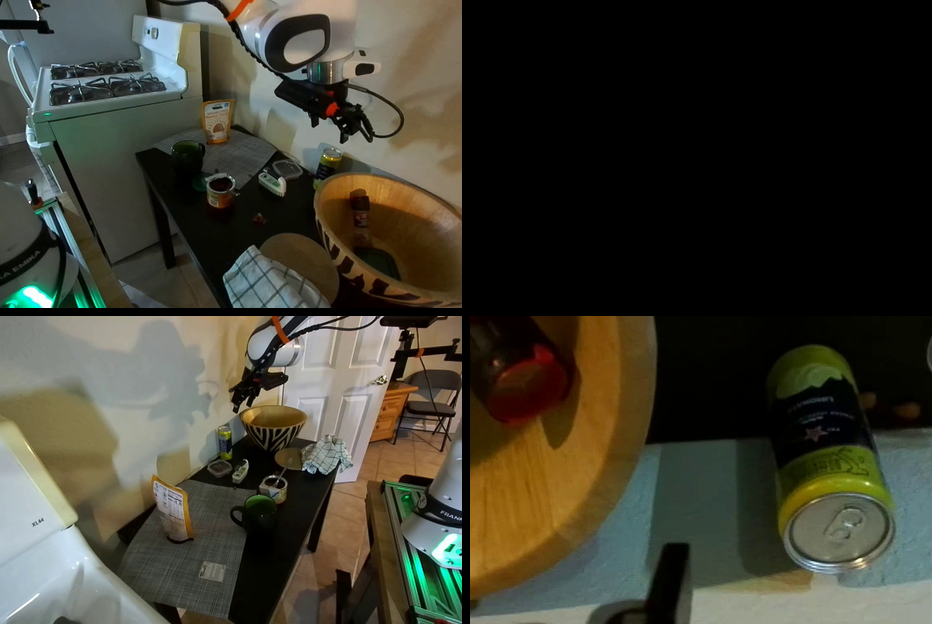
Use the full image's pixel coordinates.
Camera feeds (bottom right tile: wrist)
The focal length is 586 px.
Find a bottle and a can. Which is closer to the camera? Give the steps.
Bottle: pixel (487, 333), depth ≈ 25.1 cm
Can: pixel (823, 430), depth ≈ 29.6 cm
Comparison: 25.1 < 29.6
Closer to the camera: bottle
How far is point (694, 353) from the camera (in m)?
0.374
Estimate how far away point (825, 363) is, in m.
0.354
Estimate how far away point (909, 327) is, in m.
0.362
